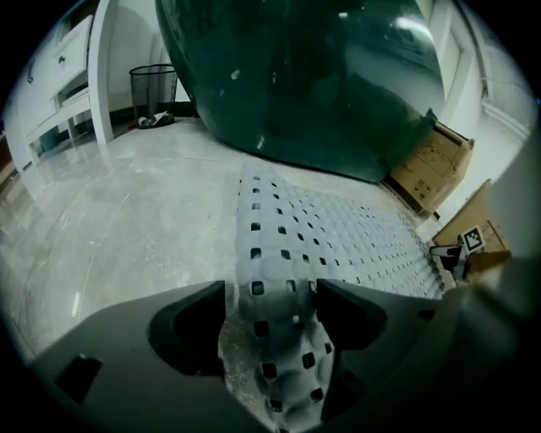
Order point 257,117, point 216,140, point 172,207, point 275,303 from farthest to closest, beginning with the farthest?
point 216,140, point 257,117, point 172,207, point 275,303

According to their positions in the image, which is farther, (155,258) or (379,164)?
(379,164)

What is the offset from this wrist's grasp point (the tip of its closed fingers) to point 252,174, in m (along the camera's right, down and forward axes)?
(-0.035, -0.110, 0.057)

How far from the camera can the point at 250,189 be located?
15.0cm

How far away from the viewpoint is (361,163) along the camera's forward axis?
14.58 inches

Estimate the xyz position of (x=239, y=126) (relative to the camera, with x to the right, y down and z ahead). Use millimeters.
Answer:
(-76, -211, 258)

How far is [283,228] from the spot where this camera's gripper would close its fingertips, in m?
0.04

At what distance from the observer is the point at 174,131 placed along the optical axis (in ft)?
1.20

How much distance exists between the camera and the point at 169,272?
0.321 ft

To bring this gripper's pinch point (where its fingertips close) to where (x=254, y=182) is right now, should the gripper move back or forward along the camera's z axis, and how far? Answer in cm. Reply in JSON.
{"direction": "forward", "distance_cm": 4.7}

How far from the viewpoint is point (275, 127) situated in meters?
0.25

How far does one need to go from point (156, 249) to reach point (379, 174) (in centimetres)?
72.7

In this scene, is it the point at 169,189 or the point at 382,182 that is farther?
the point at 382,182

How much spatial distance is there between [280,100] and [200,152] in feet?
0.72

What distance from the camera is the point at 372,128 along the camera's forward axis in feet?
0.81

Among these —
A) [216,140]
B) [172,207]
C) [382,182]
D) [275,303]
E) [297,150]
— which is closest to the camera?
[275,303]

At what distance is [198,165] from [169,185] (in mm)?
83

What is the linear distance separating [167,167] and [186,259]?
0.21m

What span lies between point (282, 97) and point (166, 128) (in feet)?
1.71

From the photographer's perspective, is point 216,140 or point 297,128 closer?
point 297,128

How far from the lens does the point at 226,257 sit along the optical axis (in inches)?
4.99

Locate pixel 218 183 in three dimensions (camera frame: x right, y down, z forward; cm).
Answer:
(-9.3, -5.8, 20.9)

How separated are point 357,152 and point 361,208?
22.7 centimetres

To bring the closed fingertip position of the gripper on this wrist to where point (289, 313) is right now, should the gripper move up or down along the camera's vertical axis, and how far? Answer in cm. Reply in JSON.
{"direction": "down", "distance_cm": 2.3}

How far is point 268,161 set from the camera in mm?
322

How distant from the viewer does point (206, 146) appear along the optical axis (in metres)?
0.30

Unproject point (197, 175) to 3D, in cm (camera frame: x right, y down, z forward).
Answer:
(-13.7, -7.5, 20.9)
